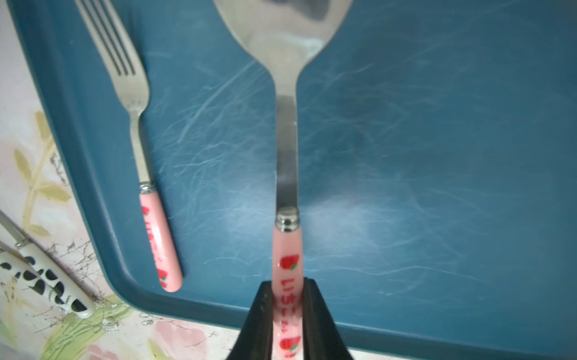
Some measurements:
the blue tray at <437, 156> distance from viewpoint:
4.4 in
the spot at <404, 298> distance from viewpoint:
5.7 in
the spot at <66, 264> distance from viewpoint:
7.6 in
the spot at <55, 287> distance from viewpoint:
7.3 in
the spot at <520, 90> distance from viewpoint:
3.9 in
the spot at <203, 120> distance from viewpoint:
4.8 in
